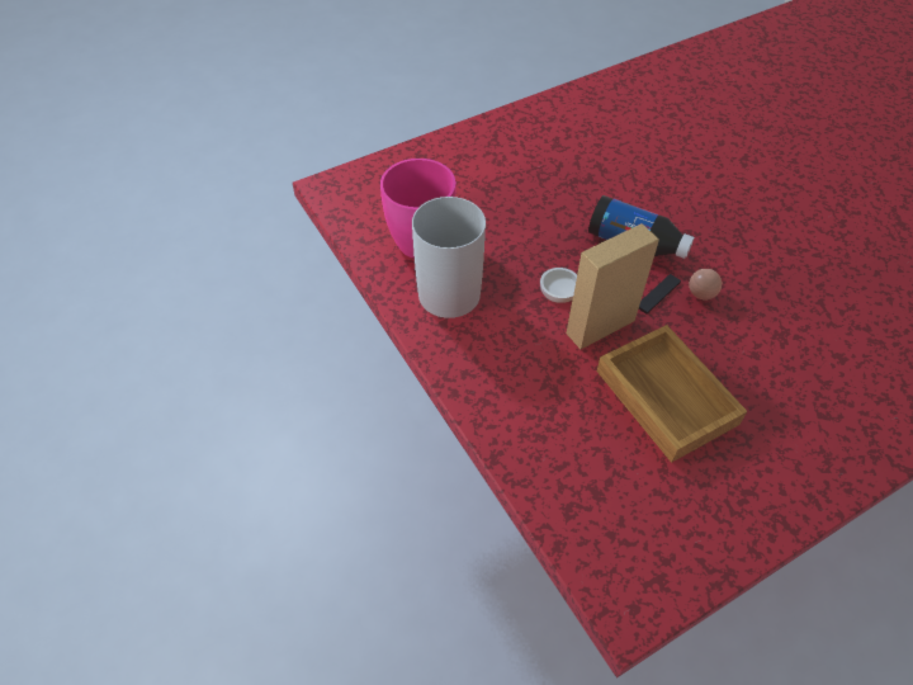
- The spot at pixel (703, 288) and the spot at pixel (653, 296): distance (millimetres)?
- 61 mm
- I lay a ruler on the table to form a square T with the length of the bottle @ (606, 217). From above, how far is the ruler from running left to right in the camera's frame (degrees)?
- 61 deg
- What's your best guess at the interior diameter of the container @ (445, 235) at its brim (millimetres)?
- 83 mm
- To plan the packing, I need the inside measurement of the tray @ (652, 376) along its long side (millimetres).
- 126 mm
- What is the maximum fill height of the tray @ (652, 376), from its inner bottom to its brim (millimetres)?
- 21 mm
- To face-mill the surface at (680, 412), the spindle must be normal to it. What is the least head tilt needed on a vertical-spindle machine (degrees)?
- 0 deg
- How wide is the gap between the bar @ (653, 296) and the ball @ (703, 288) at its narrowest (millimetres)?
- 15 mm
